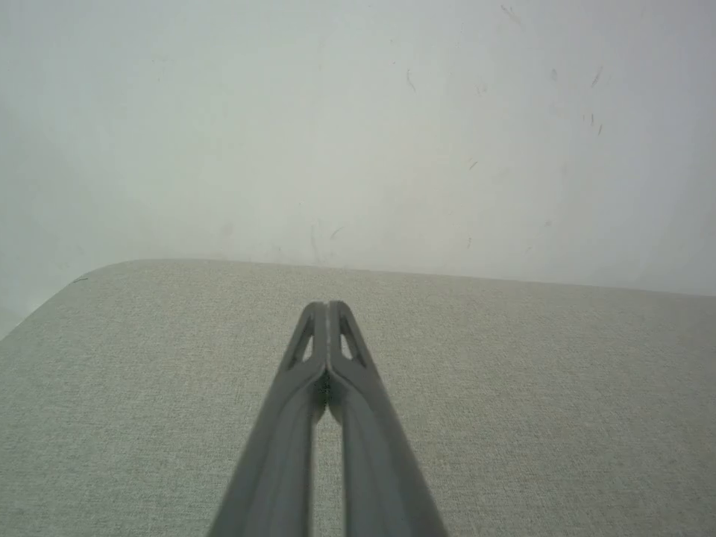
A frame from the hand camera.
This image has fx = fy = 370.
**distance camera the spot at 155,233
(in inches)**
23.0 inches.

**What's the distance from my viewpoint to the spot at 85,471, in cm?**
20.8 centimeters.

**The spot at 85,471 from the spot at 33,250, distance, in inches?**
22.0 inches.

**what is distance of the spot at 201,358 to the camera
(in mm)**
296 millimeters.

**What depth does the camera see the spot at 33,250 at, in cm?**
58.0 centimeters.

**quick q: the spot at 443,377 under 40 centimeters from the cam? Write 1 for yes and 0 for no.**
1

